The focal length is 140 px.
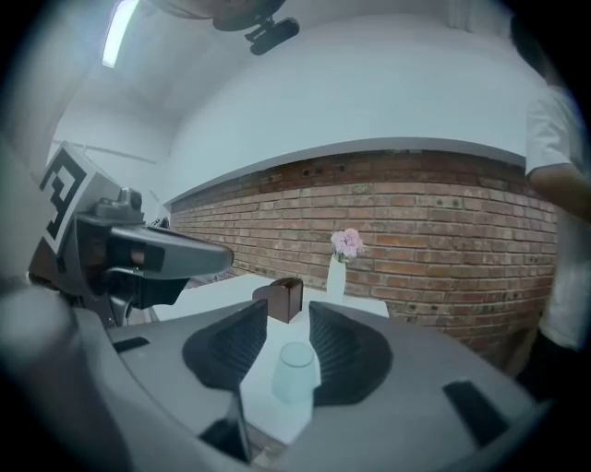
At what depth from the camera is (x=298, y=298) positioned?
1.448 ft

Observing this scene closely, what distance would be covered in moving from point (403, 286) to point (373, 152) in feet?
1.993

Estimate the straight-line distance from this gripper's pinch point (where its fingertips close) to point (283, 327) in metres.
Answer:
0.336

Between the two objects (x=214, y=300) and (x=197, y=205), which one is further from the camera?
(x=197, y=205)

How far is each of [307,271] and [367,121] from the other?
726mm

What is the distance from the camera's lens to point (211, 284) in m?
0.630

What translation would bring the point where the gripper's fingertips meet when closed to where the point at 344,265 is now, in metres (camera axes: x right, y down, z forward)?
(0.219, 0.063, 0.411)

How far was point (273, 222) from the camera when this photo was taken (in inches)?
31.38

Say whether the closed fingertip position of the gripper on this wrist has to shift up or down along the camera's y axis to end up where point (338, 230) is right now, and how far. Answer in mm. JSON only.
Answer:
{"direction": "up", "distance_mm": 78}

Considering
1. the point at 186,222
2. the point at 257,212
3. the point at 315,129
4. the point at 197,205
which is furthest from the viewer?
the point at 186,222

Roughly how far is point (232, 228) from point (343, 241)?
0.797 m

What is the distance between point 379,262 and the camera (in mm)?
528

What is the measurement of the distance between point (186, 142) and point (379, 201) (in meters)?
2.103

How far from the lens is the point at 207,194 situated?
118.6 centimetres

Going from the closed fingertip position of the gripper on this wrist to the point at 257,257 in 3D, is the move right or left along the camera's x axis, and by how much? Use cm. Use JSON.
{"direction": "left", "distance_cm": 20.2}

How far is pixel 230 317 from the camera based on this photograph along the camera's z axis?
0.073 m

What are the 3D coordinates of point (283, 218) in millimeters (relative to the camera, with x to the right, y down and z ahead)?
(-41, -92, 766)

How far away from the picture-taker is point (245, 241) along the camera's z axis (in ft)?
2.985

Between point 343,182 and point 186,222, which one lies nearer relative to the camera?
point 343,182

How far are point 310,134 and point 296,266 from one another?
648 mm

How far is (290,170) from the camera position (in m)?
0.749

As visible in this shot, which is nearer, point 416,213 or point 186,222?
point 416,213

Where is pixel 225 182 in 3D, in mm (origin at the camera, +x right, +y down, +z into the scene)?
(-529, -431, 1042)

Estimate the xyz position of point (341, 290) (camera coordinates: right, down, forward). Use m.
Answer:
(0.203, 0.222, 0.517)

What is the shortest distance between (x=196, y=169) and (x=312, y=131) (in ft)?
3.665

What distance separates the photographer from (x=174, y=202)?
5.610 feet

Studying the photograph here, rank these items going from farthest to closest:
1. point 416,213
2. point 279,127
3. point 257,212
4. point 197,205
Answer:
point 197,205 → point 257,212 → point 279,127 → point 416,213
